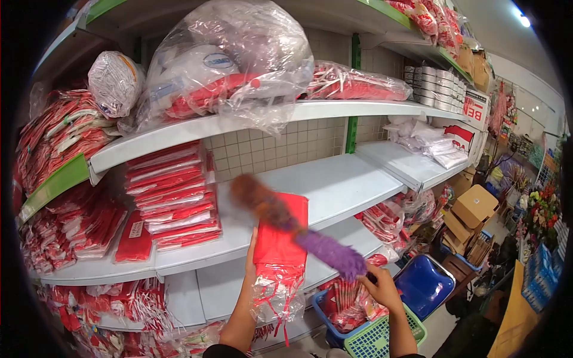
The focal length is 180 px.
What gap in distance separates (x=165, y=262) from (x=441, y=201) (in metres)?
1.80

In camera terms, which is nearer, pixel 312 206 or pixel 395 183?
pixel 312 206

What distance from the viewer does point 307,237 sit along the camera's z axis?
365 mm

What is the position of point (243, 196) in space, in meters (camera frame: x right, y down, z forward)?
(-0.108, 0.034, 0.382)

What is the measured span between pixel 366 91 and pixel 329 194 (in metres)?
0.33

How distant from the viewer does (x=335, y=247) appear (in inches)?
14.08

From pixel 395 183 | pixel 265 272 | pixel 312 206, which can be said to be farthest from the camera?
pixel 395 183

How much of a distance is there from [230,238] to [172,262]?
0.549ft

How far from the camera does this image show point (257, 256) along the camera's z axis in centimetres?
35.0

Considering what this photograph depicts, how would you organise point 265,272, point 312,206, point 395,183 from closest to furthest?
point 265,272
point 312,206
point 395,183

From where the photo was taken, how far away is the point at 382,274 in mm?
316

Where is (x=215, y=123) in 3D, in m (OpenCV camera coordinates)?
(-0.118, -0.085, 0.249)

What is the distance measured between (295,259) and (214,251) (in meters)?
0.20

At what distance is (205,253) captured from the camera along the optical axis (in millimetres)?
379

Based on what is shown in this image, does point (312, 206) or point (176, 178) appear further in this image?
point (312, 206)

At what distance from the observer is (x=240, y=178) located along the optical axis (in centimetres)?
38.9

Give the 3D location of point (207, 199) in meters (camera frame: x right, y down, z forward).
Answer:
(-0.193, 0.042, 0.377)

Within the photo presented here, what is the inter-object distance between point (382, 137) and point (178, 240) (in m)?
1.17

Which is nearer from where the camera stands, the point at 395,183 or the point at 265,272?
the point at 265,272

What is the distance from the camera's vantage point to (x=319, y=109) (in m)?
0.32

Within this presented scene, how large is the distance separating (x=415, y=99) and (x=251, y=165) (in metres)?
0.98

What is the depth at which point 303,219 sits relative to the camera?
1.428 ft

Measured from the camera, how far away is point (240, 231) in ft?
1.49
